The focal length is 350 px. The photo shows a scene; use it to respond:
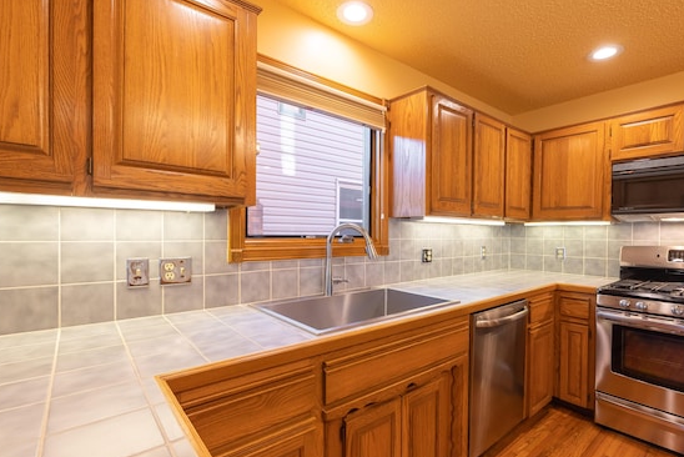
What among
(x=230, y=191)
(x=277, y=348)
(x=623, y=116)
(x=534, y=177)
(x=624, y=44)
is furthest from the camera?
(x=534, y=177)

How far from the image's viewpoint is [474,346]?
66.5 inches

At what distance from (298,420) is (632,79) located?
3071 millimetres

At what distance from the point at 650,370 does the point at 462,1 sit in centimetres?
227

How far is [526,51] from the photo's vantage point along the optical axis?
2.07 meters

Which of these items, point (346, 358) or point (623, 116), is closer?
point (346, 358)

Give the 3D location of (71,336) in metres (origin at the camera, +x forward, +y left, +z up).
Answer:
(1.19, 0.88, -0.35)

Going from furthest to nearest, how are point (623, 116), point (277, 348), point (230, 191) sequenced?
point (623, 116), point (230, 191), point (277, 348)

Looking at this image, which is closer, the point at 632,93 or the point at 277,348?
the point at 277,348

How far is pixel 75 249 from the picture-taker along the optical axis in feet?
4.23

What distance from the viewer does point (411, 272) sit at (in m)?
2.32

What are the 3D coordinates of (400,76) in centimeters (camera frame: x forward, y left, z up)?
(229, -40, 102)

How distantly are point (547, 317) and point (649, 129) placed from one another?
1.42 metres

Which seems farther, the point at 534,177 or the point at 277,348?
the point at 534,177

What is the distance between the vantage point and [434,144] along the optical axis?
2.01 m

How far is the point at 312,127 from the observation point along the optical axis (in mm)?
1985

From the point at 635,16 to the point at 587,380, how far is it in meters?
2.13

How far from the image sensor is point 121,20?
1059mm

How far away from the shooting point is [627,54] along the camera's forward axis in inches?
80.0

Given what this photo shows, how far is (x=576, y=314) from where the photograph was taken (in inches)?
87.2

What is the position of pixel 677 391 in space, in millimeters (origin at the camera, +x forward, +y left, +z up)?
(1790, -1823, -885)

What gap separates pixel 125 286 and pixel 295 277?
73cm

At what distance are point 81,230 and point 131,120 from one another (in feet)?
1.64
